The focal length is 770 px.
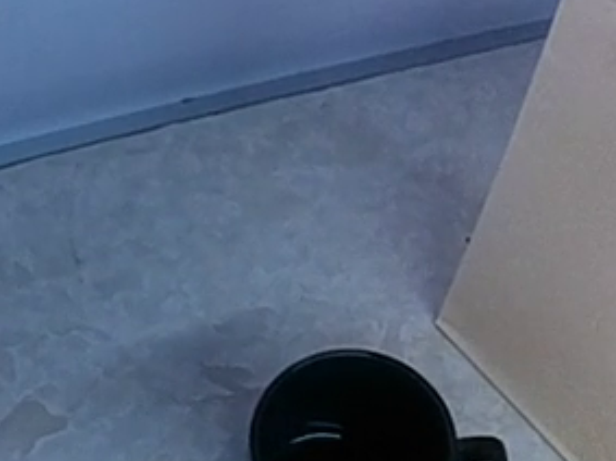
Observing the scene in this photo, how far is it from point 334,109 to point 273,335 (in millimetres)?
204

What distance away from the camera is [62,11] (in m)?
0.467

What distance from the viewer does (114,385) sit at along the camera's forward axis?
1.337 ft

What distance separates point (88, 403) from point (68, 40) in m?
0.242

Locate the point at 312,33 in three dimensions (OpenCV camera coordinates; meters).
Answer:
(0.005, -0.153, 0.589)

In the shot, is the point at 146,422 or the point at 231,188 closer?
the point at 146,422

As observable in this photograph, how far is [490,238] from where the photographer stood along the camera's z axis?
1.265ft

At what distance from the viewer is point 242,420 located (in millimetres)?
407

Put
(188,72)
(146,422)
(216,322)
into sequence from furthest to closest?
(188,72) → (216,322) → (146,422)

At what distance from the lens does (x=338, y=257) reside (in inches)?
19.10

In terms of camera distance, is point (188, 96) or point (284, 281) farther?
point (188, 96)

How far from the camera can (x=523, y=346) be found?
403 millimetres

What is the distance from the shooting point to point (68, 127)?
0.537m

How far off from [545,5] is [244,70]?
0.319 meters

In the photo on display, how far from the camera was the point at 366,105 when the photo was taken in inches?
22.86

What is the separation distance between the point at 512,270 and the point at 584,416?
89 millimetres

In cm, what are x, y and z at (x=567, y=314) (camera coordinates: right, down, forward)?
(12.8, 4.2, 36.4)

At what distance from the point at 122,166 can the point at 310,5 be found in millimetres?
188

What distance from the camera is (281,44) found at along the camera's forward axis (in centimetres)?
58.3

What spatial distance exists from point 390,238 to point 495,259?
0.120 m

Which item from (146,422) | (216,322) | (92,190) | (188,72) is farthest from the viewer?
(188,72)

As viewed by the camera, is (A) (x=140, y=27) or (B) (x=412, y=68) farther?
(B) (x=412, y=68)

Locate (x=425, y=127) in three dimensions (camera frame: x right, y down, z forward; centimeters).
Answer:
(8.9, -7.7, 57.5)
